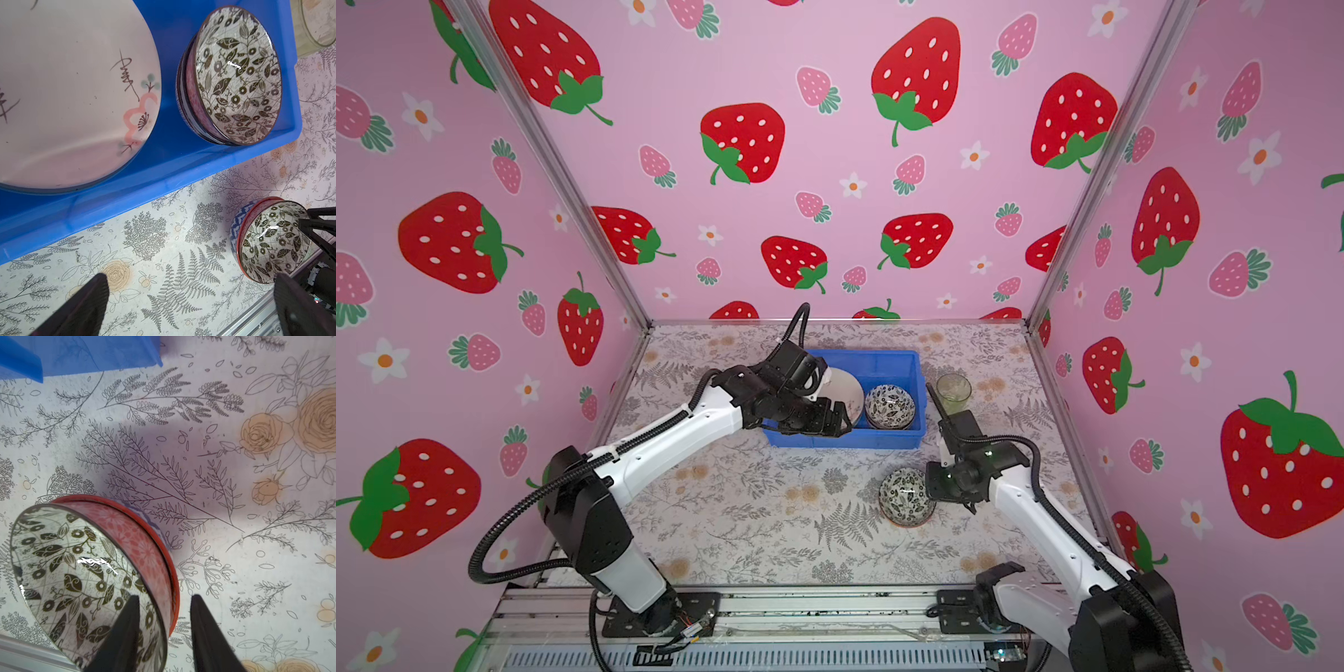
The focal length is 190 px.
(1) Starting from the current fingertip position, how should the arm move in the gripper frame to reach the cream plate at (48, 101)? Report lengths in m. Use a full sentence.
Solution: Using the gripper's own axes, the move from the fingertips to the cream plate at (48, 101) is 0.131 m to the left, 0.067 m up and 0.125 m forward.
